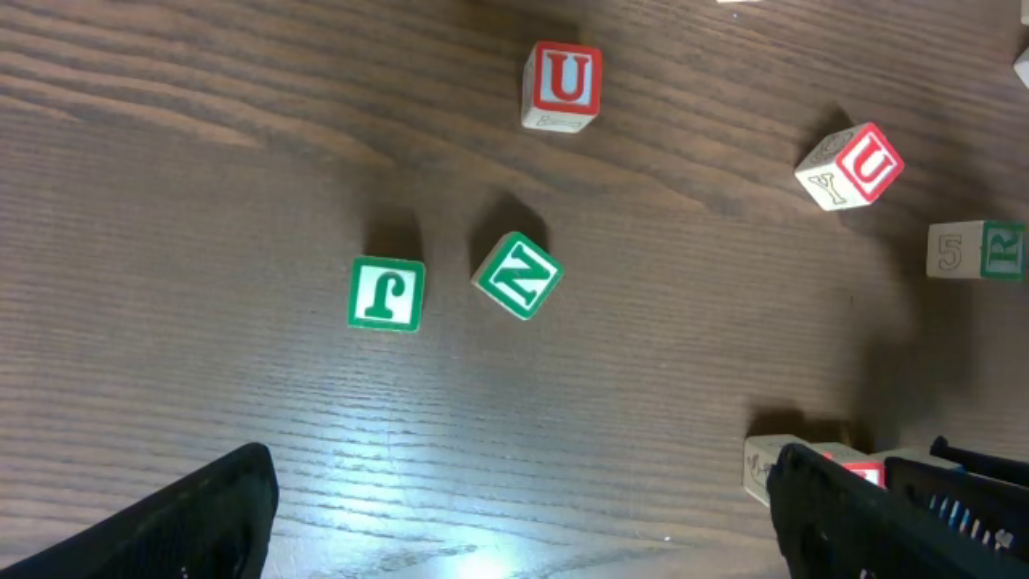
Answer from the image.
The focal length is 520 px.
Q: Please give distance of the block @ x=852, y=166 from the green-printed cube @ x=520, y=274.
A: 17.4 cm.
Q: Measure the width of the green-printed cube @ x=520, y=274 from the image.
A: 3.1 cm.
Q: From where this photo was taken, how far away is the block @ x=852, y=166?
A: 25.4 cm.
